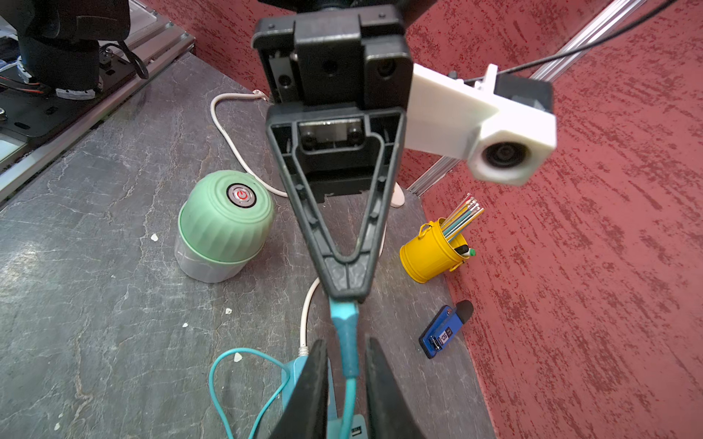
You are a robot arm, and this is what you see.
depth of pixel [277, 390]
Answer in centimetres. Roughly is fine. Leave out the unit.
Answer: 27
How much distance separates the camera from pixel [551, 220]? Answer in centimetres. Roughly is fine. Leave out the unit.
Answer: 51
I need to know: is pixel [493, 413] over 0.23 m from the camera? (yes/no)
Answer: yes
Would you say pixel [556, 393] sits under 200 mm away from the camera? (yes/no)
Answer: no
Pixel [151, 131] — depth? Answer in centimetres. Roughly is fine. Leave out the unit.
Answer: 36
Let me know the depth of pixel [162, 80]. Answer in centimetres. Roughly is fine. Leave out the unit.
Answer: 42
